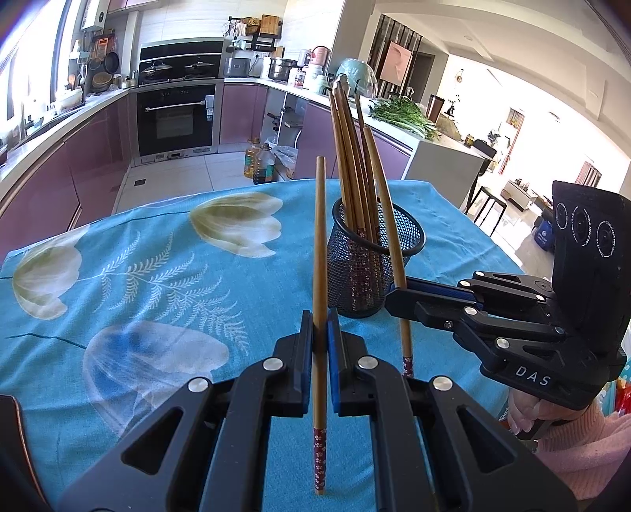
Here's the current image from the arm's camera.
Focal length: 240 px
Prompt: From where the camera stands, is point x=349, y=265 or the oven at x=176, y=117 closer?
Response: Point x=349, y=265.

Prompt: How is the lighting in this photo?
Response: Bright, with some overexposed areas

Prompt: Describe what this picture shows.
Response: A black gripper holds a chopstick upright over a table with a blue flowered cloth, next to a holder full of chopsticks and another gripper, with a kitchen with purple cabinets behind.

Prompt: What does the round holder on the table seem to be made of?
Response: Black metal mesh

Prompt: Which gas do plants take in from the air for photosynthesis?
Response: Carbon dioxide

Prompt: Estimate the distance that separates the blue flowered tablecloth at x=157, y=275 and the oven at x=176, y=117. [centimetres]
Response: Approx. 223.8cm.

